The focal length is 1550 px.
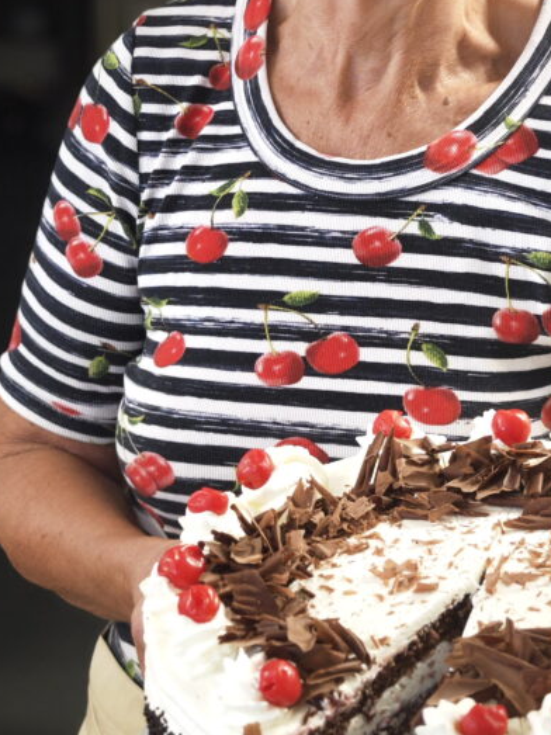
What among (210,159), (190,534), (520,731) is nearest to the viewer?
(520,731)

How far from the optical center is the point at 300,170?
131 centimetres

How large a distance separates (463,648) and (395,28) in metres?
0.57

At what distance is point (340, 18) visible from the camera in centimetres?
133

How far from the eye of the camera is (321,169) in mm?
1304

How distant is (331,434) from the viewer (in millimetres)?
1295

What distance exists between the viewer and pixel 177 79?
1385 mm

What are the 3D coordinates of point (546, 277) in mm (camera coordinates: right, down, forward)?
(221, -73, 1259)

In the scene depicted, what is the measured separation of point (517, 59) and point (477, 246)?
182 millimetres

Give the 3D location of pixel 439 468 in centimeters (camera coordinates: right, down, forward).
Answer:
(13, 8, 120)

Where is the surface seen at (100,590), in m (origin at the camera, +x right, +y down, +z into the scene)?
(-0.14, 0.18, 1.30)

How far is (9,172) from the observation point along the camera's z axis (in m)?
5.01

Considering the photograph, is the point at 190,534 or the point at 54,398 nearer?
the point at 190,534

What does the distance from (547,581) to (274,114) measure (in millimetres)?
485

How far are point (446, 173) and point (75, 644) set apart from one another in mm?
2104

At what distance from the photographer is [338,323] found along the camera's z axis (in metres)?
1.28

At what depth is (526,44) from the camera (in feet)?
4.37

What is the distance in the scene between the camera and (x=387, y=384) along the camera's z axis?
1.28 meters

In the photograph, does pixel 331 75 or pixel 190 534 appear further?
pixel 331 75

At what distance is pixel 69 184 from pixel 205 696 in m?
0.56

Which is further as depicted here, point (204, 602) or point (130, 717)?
point (130, 717)

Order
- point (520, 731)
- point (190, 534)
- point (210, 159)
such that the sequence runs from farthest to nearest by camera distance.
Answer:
point (210, 159) > point (190, 534) > point (520, 731)

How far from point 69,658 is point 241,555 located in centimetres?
213
